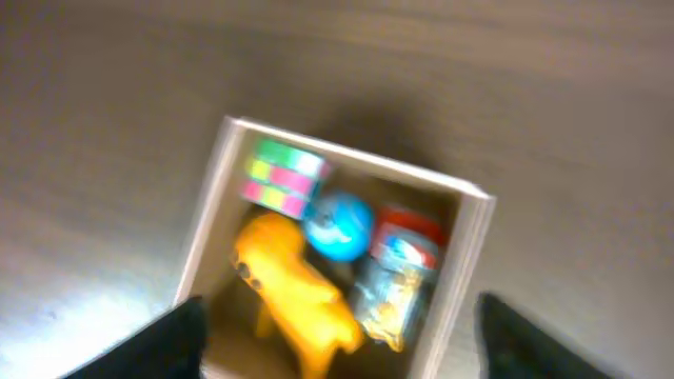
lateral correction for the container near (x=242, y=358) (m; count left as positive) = 0.08
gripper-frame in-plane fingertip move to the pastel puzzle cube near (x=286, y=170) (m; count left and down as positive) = (0.04, 0.04)
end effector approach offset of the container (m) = 0.12
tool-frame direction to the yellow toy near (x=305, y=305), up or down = down
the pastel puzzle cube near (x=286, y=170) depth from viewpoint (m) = 0.29
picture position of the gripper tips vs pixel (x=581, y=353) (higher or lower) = higher
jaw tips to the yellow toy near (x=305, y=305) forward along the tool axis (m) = 0.14
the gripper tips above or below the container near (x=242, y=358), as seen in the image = above
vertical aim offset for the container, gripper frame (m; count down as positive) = 0.17
